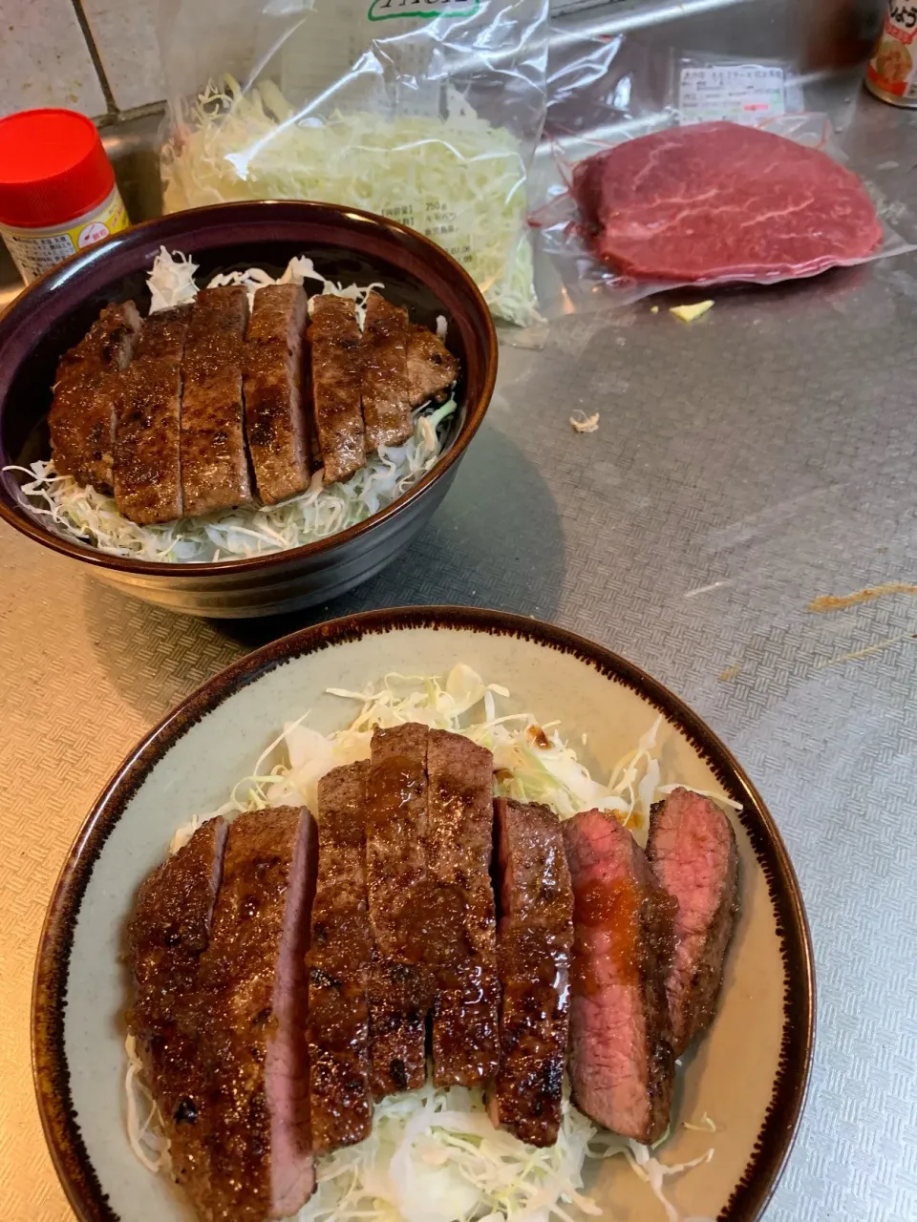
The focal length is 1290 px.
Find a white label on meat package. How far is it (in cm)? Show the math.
Location: (732, 93)
Opposite edges: (679, 95), (785, 91)
Size in the image = sqrt((785 - 679)^2 + (95 - 91)^2) = 106 px
Physical size ≈ 5.4 cm
Distance from the camera = focal length * physical size / size in the image = 1290 * 5.4 / 106 = 65.7 cm
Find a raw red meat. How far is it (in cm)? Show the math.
Location: (723, 205)
Opposite edges: (573, 193), (877, 218)
Size in the image = sqrt((877 - 573)^2 + (218 - 193)^2) = 305 px
Physical size ≈ 13.9 cm
Distance from the camera = focal length * physical size / size in the image = 1290 * 13.9 / 305 = 58.8 cm
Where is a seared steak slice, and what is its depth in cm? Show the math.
Location: (341, 967)
Opposite edges: (334, 1147), (341, 769)
Size in the image = sqrt((341 - 334)^2 + (1147 - 769)^2) = 378 px
Physical size ≈ 10.2 cm
Distance from the camera = focal length * physical size / size in the image = 1290 * 10.2 / 378 = 34.8 cm
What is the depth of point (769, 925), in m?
0.360
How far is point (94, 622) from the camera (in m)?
0.483
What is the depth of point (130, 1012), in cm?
35.6
